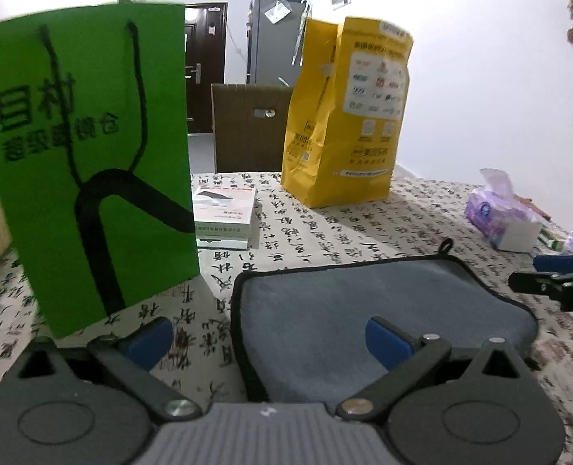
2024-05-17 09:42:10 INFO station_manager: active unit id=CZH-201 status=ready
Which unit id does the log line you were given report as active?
CZH-201

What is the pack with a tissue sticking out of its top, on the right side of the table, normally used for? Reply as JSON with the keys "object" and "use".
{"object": "tissue pack", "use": "dispensing tissues for wiping and cleaning"}

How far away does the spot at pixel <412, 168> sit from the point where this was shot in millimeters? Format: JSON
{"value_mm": 1326}

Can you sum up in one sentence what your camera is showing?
A dark grey piece of fabric with a black edge lies on a speckled tabletop, with a green bag, a yellow bag, a small box and a tissue pack around it, and gripper fingers in the foreground.

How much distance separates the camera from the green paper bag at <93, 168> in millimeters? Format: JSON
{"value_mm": 190}

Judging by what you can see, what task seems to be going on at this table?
Probably handling or folding a cloth

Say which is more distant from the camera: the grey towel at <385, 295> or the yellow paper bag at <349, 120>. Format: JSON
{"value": "yellow paper bag"}

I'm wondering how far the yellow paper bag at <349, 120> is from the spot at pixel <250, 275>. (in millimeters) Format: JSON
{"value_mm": 265}

